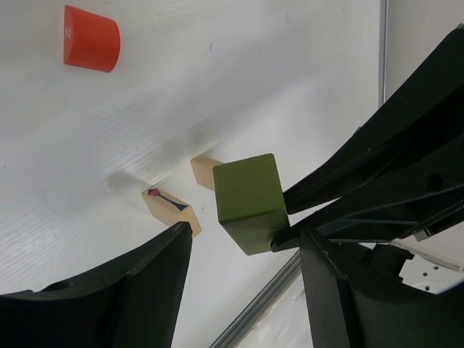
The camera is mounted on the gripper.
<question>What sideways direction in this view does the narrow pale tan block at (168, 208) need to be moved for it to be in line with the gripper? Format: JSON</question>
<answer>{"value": "right"}</answer>
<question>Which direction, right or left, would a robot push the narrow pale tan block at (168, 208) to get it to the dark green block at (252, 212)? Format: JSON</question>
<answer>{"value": "right"}</answer>
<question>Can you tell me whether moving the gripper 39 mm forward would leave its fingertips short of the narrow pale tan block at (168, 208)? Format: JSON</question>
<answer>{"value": true}</answer>
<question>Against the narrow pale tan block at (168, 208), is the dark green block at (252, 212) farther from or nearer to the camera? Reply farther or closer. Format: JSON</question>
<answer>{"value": "closer"}</answer>
